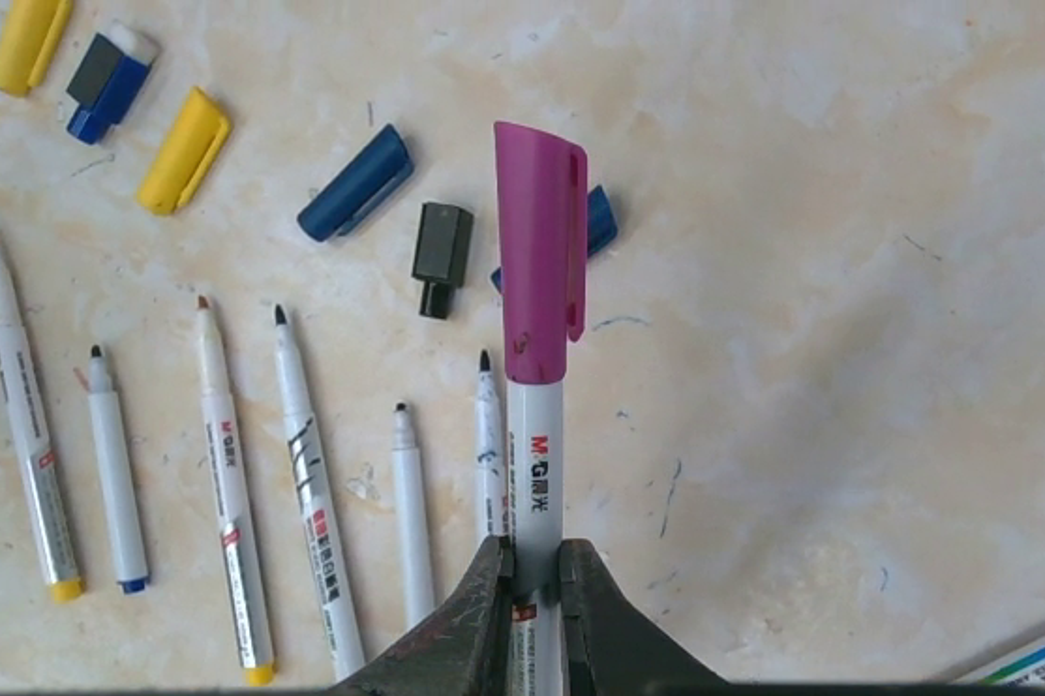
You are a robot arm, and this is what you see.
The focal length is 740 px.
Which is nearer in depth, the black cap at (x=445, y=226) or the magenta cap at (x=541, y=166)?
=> the magenta cap
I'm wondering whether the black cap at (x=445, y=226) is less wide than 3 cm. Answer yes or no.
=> yes
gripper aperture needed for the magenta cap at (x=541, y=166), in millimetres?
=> 14 mm
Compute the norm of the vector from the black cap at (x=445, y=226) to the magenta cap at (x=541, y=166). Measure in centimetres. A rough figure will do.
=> 11 cm
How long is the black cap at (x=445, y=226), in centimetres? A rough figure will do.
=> 3 cm
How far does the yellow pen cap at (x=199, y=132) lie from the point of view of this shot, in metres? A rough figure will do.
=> 0.23 m
